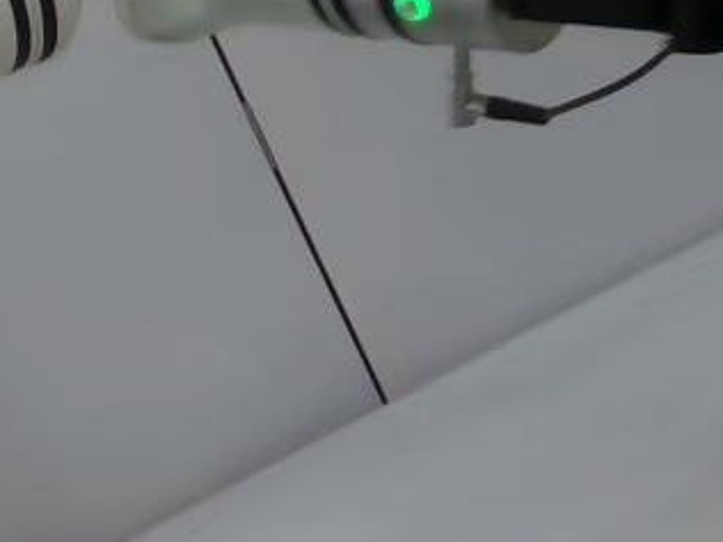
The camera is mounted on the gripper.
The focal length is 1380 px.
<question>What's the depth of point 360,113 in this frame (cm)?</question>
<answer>That's 88.2 cm.</answer>
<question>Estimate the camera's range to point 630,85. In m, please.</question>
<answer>I'd say 0.916 m.</answer>
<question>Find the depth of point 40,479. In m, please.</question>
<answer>I'd say 0.871 m.</answer>
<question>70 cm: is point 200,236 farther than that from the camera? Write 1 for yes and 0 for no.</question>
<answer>1</answer>
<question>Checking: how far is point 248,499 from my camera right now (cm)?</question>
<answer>Maybe 85.9 cm.</answer>
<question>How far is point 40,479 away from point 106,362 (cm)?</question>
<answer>Estimated: 8.1 cm.</answer>
